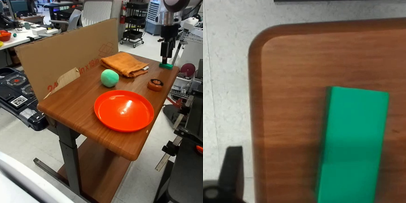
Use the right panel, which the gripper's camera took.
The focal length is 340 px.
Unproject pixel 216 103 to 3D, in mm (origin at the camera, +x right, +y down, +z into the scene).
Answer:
(-243, 7, 932)

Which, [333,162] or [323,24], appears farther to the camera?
[323,24]

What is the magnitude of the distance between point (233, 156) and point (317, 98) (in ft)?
0.208

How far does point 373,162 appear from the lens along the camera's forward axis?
169 millimetres

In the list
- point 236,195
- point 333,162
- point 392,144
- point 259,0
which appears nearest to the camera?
point 236,195

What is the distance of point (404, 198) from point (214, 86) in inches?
31.56

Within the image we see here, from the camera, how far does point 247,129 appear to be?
93.8 centimetres

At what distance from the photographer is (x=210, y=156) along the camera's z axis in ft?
3.084

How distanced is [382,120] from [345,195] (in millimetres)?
41

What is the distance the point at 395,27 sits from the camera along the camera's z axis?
0.612 ft

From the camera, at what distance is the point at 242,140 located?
0.940m

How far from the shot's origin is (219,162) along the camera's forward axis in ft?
3.091

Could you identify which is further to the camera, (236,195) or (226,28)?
(226,28)

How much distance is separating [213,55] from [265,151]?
787 mm

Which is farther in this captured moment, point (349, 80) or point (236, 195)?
point (349, 80)

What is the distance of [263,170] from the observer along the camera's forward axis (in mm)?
187

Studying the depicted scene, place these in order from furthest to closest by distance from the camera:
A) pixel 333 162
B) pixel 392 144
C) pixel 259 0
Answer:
pixel 259 0, pixel 392 144, pixel 333 162

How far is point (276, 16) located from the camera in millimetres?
923

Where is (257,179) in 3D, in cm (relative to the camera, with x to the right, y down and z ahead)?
(-2.7, 4.4, 19.0)

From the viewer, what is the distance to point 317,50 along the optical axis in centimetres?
18.4

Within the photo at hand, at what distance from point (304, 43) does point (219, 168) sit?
0.827 metres

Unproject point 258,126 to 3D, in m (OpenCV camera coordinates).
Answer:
(-0.025, 0.014, 0.186)

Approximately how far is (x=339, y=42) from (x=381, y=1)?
808 mm
